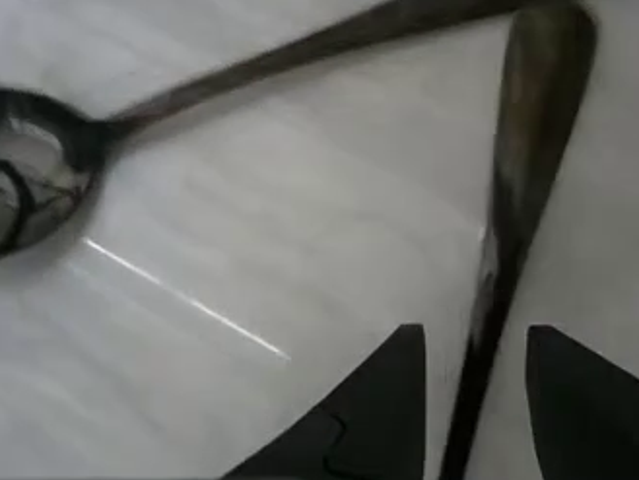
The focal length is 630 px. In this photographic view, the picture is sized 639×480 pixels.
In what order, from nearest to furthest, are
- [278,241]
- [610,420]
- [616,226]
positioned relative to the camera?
[610,420]
[616,226]
[278,241]

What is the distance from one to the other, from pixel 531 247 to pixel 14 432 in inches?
4.62

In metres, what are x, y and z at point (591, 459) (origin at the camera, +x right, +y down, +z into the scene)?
(0.033, 0.027, 0.071)

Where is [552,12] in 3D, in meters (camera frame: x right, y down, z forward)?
(0.045, -0.044, 0.115)

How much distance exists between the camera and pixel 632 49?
0.112m

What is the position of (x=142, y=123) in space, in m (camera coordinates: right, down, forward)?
(-0.037, -0.025, 0.142)

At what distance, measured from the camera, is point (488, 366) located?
115 millimetres

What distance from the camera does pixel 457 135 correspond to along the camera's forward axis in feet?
0.397

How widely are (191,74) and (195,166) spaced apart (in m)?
0.020

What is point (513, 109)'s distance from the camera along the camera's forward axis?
11.6cm

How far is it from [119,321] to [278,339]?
36 millimetres

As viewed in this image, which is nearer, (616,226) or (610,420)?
(610,420)

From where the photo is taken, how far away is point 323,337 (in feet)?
0.415

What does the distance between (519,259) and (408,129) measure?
3.4 centimetres

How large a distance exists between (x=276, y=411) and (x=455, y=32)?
84 mm

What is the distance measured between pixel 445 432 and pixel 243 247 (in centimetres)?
5.5

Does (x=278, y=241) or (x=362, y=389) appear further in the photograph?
(x=278, y=241)

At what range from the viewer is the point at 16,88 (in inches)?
6.11

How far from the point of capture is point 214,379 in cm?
13.3

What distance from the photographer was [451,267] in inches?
4.70

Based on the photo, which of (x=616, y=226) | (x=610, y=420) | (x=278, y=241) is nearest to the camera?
(x=610, y=420)

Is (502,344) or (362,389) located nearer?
(362,389)

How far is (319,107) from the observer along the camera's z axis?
0.131 m
